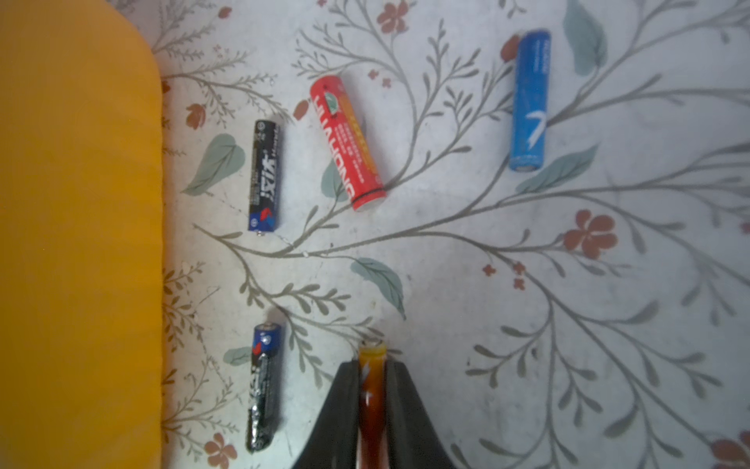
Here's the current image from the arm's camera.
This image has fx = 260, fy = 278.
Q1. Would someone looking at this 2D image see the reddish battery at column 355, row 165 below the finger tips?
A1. No.

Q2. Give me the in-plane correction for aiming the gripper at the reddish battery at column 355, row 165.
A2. Shift it 0.007 meters left and 0.065 meters up.

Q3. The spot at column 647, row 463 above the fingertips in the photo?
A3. No.

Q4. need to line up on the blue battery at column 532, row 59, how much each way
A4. The move is 0.053 meters right and 0.096 meters up.

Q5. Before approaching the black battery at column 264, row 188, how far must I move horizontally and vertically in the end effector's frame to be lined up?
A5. To center the black battery at column 264, row 188 on the tool axis, the gripper moves 0.044 meters left and 0.055 meters up.

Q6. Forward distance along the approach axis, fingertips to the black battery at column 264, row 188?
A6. 0.037 meters from the fingertips.

